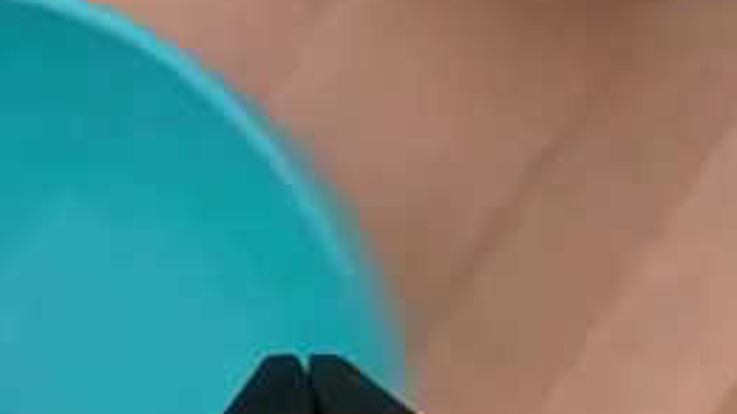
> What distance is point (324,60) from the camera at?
25.7 centimetres from the camera.
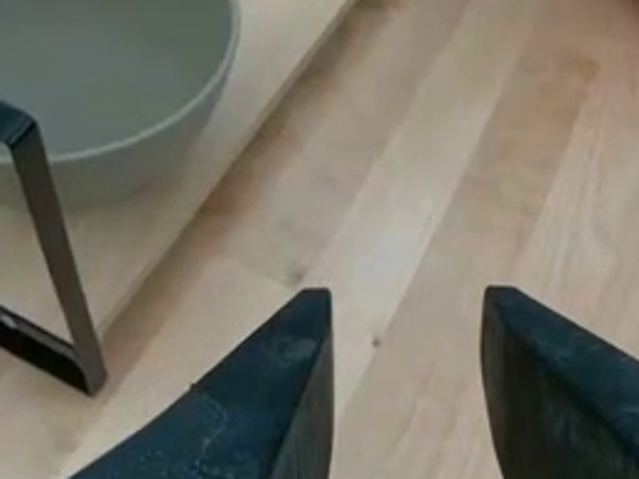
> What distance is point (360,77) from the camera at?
47.3 centimetres from the camera.
